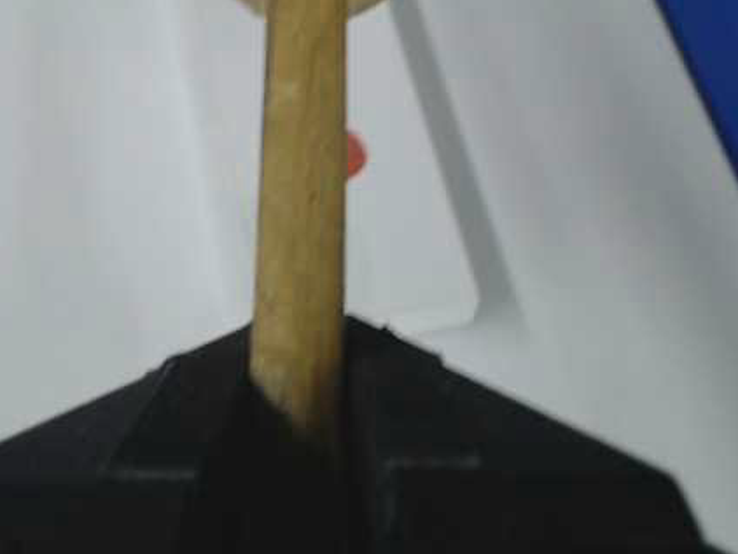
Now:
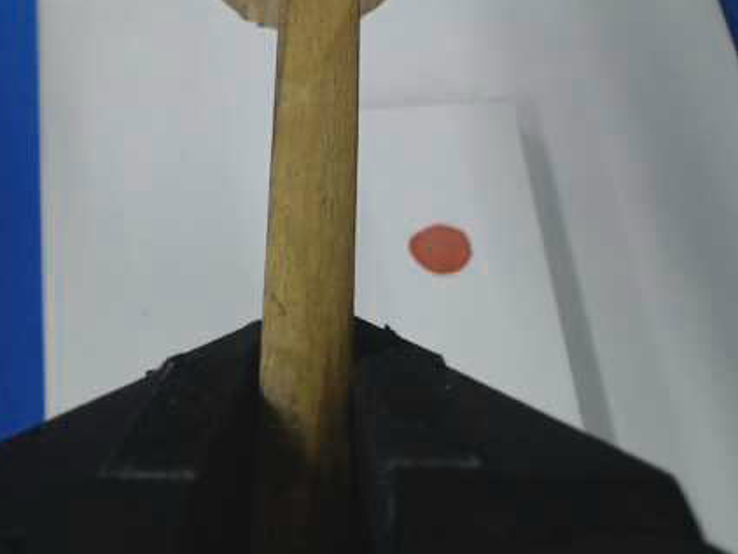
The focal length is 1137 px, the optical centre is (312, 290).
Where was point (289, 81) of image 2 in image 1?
moved
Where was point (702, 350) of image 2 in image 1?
out of view
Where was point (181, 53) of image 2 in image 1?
out of view
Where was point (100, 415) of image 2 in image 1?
on the gripper
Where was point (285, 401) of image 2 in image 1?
moved
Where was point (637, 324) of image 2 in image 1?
out of view
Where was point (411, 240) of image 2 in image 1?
out of view
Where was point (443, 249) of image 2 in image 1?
out of view
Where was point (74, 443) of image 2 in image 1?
on the gripper
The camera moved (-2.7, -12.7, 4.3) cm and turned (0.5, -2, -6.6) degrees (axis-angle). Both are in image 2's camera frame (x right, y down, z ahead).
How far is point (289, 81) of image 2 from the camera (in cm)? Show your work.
Same point in image 1: it moved, so can't triangulate
Depth by eye ≈ 13.5 cm
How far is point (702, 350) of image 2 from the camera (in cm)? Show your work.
Same point in image 1: out of view, so can't triangulate
Depth by eye ≈ 31.6 cm
